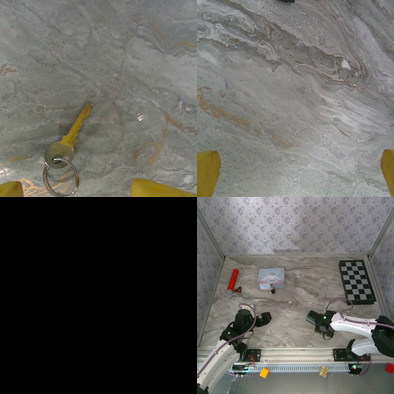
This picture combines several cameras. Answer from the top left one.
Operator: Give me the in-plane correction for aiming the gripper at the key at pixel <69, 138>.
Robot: 0.4cm to the left, 1.5cm up
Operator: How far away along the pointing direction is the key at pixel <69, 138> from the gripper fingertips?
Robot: 2.1cm
